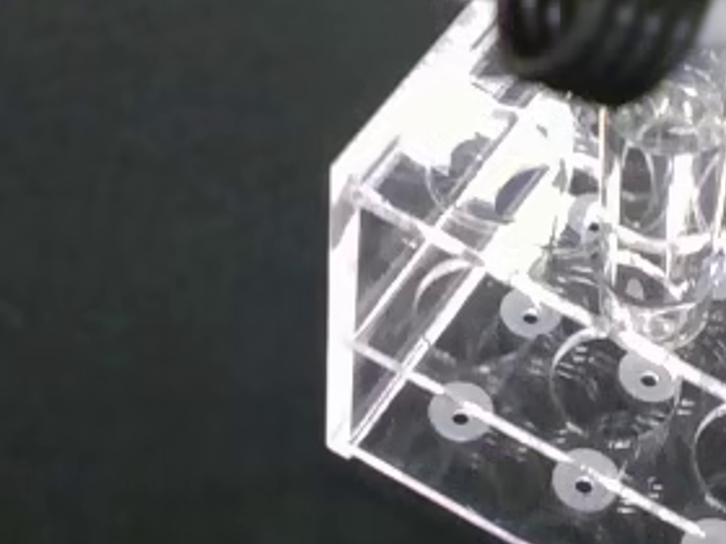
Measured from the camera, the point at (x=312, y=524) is 26 centimetres away.
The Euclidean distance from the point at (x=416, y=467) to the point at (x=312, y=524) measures 2 centimetres.
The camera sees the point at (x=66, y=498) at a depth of 26 centimetres.
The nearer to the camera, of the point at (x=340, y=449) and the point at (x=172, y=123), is the point at (x=340, y=449).
